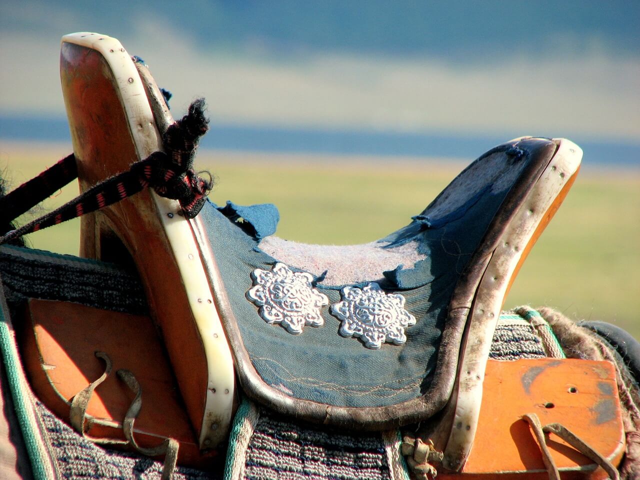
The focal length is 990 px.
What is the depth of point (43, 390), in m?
0.657
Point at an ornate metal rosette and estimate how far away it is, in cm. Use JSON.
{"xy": [287, 297], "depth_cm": 73.7}
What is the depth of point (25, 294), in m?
0.697
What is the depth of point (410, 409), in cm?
68.6
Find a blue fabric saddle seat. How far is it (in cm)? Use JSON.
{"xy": [366, 297], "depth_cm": 76.4}
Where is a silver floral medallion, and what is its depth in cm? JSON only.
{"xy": [372, 315], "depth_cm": 74.9}
